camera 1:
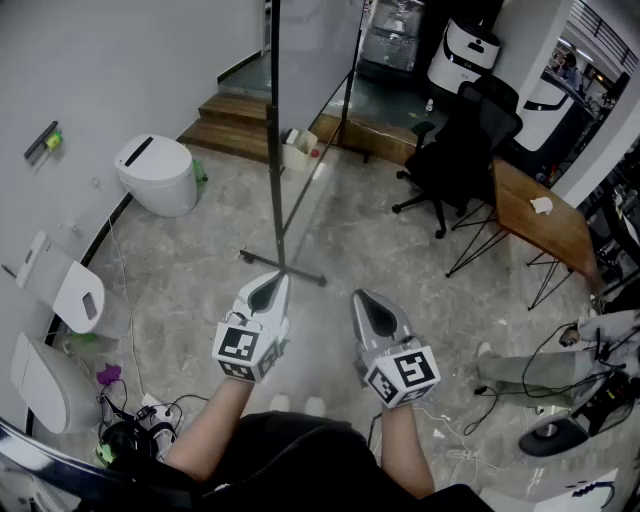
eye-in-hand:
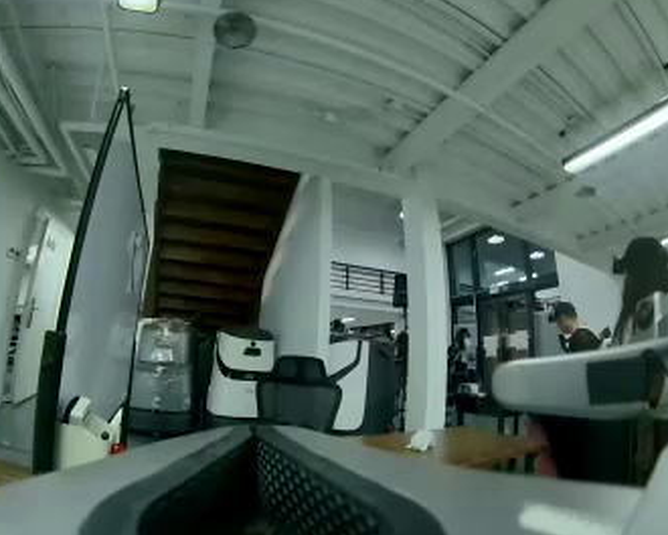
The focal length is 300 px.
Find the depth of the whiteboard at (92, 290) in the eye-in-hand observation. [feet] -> 1.7 feet.
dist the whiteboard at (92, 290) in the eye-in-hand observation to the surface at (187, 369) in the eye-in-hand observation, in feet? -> 7.1 feet.
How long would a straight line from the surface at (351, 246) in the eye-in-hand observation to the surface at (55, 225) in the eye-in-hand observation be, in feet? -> 12.5 feet.
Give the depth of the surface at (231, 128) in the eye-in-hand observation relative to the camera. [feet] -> 6.8 feet.
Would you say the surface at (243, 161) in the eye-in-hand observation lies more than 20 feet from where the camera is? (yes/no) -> No.
